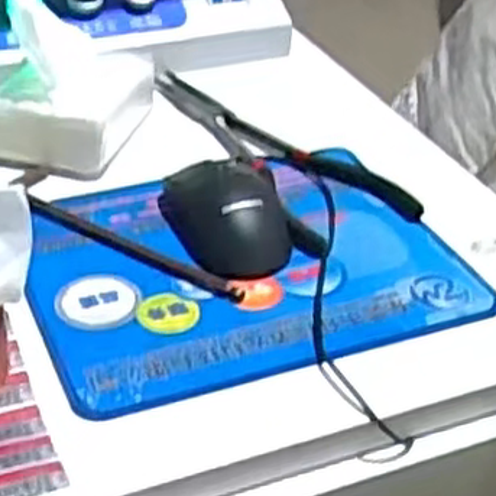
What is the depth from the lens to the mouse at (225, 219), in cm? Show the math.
Opposite edges: (160, 214), (288, 215)
Real size parallel to the image plane ≈ 8.1 cm
Size in pixels = √((288 − 160)² + (215 − 214)²) = 128 px
Focal length ≈ 990 px
Depth = focal length × real size ÷ size in pixels = 990 × 8.1 ÷ 128 = 62.6 cm
